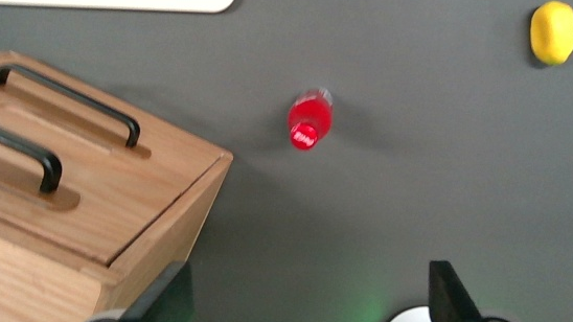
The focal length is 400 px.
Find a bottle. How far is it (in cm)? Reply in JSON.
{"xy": [311, 112], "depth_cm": 45.8}
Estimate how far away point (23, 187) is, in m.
0.31
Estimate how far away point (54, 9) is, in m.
0.55
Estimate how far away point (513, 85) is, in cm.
57.3
